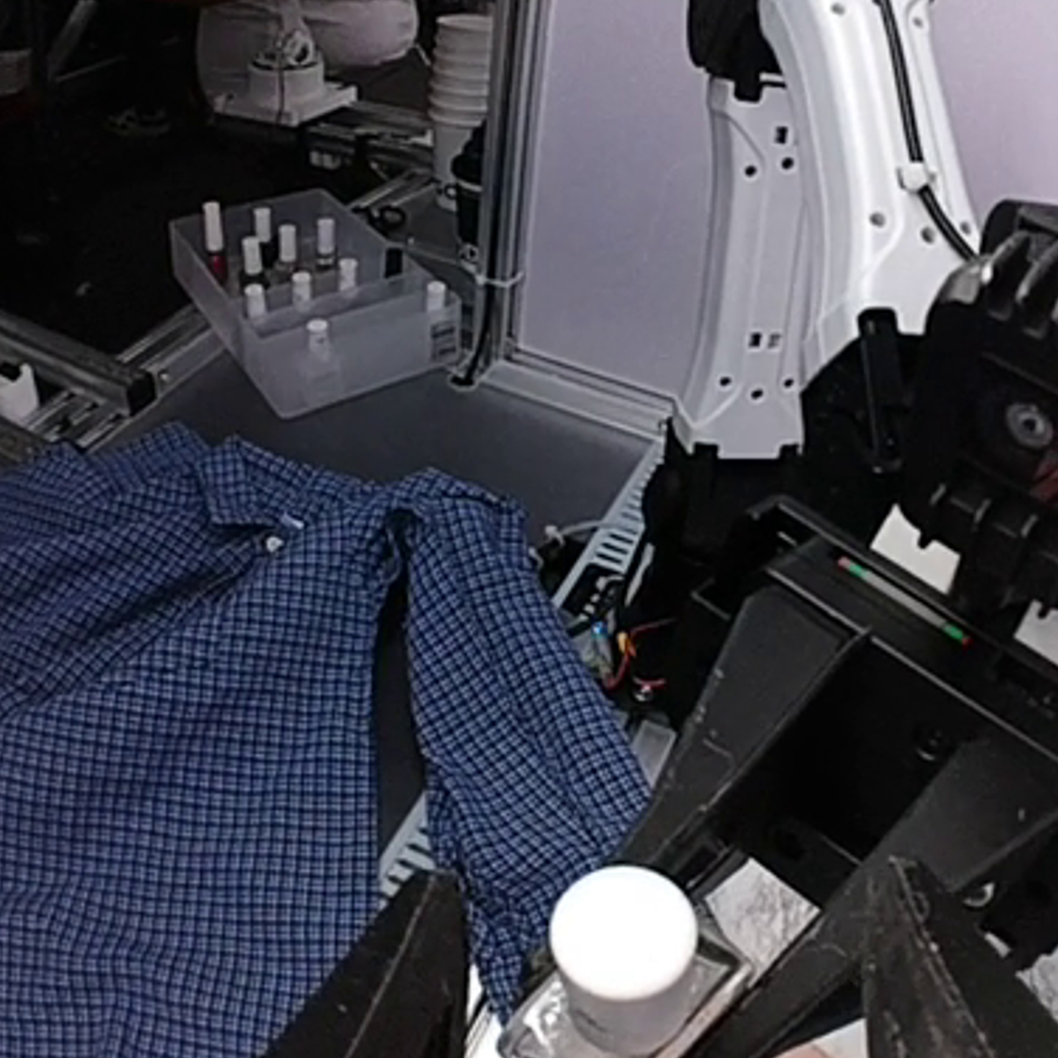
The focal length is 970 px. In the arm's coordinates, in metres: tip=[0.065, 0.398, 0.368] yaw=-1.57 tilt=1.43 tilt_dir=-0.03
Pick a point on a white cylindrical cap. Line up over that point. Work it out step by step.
White cylindrical cap: pixel (620, 924)
Going straight down, the gripper lands at: (667, 912)
Offset right in the picture ≈ -0.005 m
Offset up in the picture ≈ -0.002 m
Picture right, in the arm's axes = (cos(yaw), sin(yaw)) = (cos(-1.57), sin(-1.57)) = (0.001, -1.000)
Picture up, in the arm's axes = (-sin(yaw), cos(yaw)) = (1.000, 0.001)
Move = offset right * picture right + offset up * picture up = -0.005 * (0.001, -1.000) + (-0.002) * (1.000, 0.001) = (-0.002, 0.005) m
New position = tip + move = (0.065, 0.398) + (-0.002, 0.005) = (0.063, 0.403) m
Distance to move = sqrt((-0.002)^2 + 0.005^2) = 0.005 m
Lined up before moving (within 0.02 m)? 0.005 < 0.02, so yes
